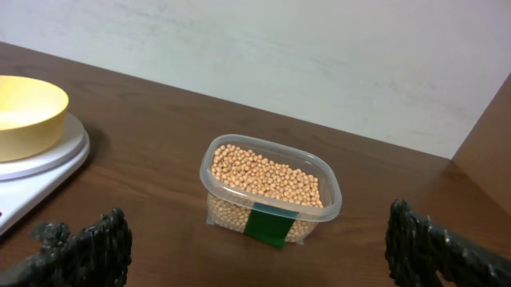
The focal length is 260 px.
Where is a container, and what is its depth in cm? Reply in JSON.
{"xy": [227, 198], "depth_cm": 25.2}
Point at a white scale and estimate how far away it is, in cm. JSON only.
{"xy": [33, 175], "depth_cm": 26.5}
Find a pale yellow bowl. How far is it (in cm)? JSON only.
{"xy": [34, 100], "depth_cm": 30.3}
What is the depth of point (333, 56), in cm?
56.5
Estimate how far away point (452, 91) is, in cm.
60.0
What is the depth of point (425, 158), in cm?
64.1
